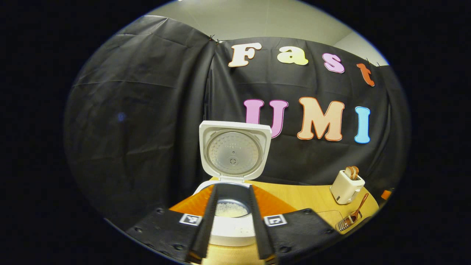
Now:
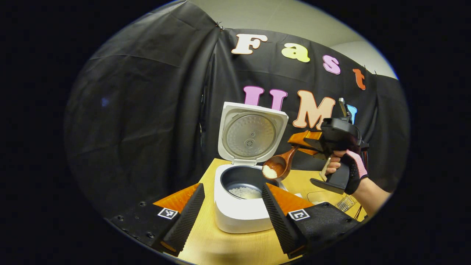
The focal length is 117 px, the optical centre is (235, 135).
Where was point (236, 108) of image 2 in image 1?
[211, 126]
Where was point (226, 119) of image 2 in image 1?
[205, 137]
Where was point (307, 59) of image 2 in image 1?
[305, 61]
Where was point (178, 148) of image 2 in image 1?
[181, 163]
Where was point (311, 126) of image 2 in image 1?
[319, 136]
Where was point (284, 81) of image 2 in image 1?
[283, 89]
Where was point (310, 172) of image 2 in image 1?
[320, 187]
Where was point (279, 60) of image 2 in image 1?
[276, 67]
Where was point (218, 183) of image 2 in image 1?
hidden
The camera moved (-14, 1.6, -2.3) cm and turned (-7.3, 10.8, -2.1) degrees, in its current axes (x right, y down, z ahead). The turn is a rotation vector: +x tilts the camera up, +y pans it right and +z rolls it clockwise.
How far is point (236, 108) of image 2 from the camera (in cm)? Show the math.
In image 1: (211, 126)
Lens distortion: too large to triangulate
Depth by eye ~ 35.5 cm
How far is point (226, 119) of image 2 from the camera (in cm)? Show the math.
In image 1: (205, 137)
Lens distortion: small
With the camera's turn undone = (205, 137) rotated by (7.3, -10.8, 2.1) degrees = (180, 120)
Shift in x = 180 - 226 = -46 px
Pixels from centre = 180 - 235 = -55 px
Depth = (focal length * move right - pixels from centre * move ahead) / shift = (117 * (-14) - (-55) * (-2.3)) / (-46) = (-1638 - 126.5) / (-46) = -1764.5 / (-46) = 38.4 cm
